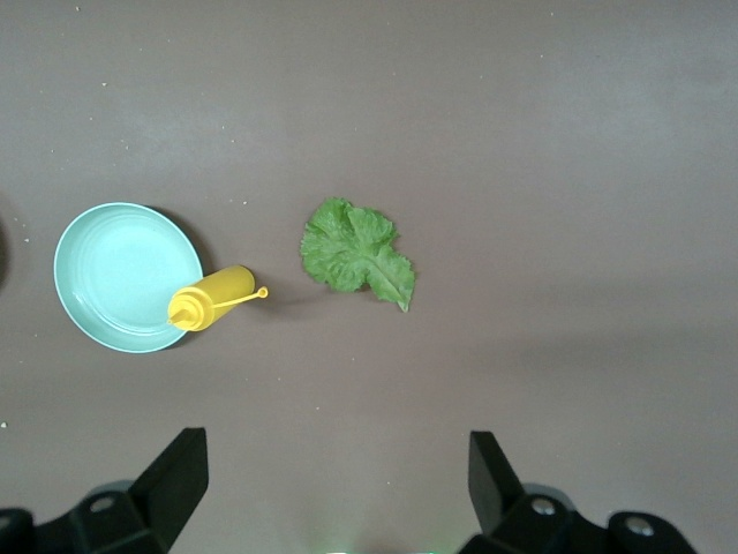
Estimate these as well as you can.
Q: Say the depth of the spot at (243, 508).
A: 37.5 centimeters
B: 66.0 centimeters
C: 116.1 centimeters
A: B
Q: Say the depth of the spot at (257, 483).
A: 31.2 centimeters
B: 65.0 centimeters
C: 15.0 centimeters
D: 135.4 centimeters
A: B
Q: Say the depth of the spot at (59, 75).
A: 91.0 centimeters
B: 150.4 centimeters
C: 55.0 centimeters
D: 248.6 centimeters
A: C
Q: Say the depth of the spot at (386, 387).
A: 60.9 centimeters
B: 501.7 centimeters
C: 248.5 centimeters
D: 123.1 centimeters
A: A
Q: Say the depth of the spot at (337, 353).
A: 5.7 centimeters
B: 27.5 centimeters
C: 60.3 centimeters
D: 12.5 centimeters
A: C
Q: Say the depth of the spot at (271, 165).
A: 92.7 centimeters
B: 55.9 centimeters
A: B
